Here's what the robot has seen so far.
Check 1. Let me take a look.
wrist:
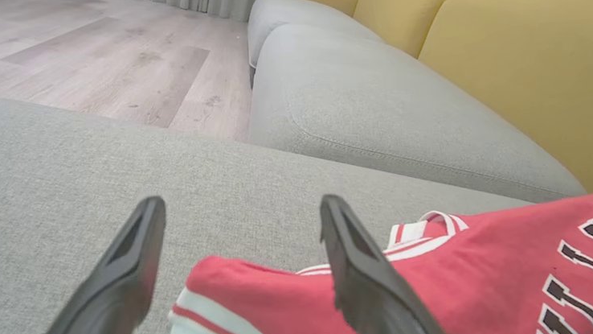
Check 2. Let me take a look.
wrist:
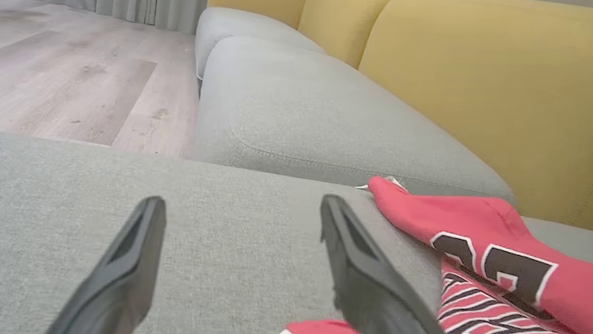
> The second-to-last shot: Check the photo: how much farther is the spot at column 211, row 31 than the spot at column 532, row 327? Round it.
Approximately 258cm.
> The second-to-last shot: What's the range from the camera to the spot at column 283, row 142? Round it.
About 64cm from the camera.
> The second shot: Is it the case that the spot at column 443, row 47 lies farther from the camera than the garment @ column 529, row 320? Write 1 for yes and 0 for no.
1
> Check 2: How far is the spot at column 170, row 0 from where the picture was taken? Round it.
About 337cm.
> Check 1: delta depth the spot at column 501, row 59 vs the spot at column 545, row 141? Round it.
Something like 22cm.
